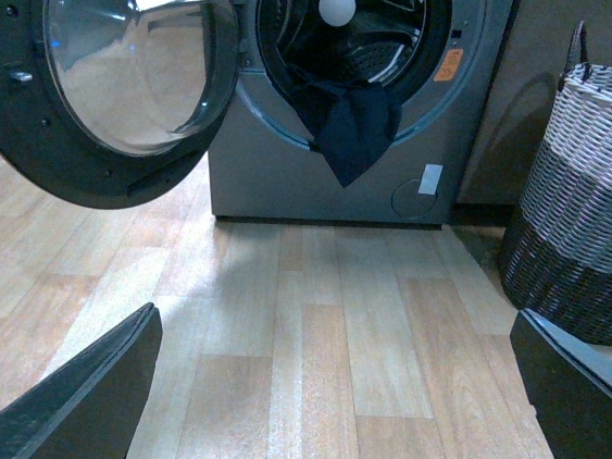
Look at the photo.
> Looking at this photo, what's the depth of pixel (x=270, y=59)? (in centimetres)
Maybe 88.2 centimetres.
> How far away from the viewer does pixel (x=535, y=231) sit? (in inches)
Pixel (x=535, y=231) sits about 35.0 inches away.
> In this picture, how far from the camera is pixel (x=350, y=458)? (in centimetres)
About 63.7 centimetres from the camera.
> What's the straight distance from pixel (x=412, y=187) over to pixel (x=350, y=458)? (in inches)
Close to 25.7 inches.
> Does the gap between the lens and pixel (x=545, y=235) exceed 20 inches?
yes
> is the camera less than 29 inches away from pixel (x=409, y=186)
no
